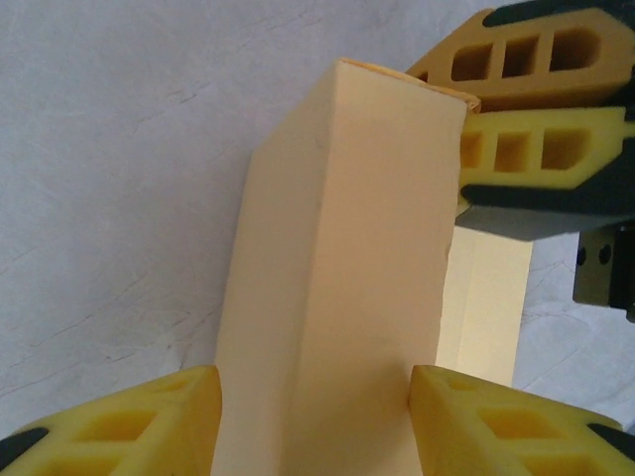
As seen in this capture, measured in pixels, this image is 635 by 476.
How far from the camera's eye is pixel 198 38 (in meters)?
0.169

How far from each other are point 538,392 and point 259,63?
0.910 feet

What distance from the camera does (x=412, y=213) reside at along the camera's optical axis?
9.6 cm

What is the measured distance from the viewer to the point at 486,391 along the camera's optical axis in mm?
74

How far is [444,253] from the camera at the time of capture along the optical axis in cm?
9.9

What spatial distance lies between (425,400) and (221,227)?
124 mm

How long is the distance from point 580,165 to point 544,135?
0.036 feet

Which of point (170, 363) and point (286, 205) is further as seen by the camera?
point (170, 363)

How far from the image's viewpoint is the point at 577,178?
8.9cm

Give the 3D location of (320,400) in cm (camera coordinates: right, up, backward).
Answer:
(0.2, -3.6, -8.7)

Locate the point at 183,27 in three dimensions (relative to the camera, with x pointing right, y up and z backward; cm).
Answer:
(-5.5, 9.1, -16.6)

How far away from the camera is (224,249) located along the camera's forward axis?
18.1 centimetres

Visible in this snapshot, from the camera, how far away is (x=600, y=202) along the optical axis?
8.6 centimetres

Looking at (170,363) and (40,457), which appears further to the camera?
(170,363)

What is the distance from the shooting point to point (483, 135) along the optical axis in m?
0.100

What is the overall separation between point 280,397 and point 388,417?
0.026 meters

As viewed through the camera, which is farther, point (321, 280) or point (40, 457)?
point (321, 280)
